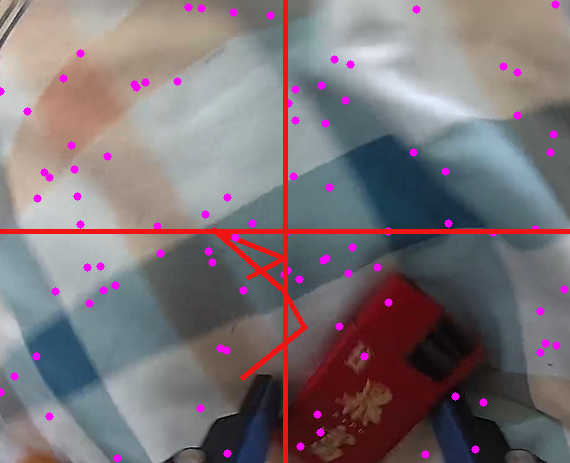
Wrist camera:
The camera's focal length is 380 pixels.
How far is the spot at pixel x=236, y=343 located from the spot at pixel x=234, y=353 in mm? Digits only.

3

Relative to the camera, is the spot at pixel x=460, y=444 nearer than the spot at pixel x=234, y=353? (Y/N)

Y

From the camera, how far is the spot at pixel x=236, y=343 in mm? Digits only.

110

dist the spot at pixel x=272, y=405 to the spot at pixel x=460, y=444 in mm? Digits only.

58

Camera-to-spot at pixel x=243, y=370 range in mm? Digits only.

110

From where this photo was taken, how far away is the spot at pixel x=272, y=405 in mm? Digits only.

108

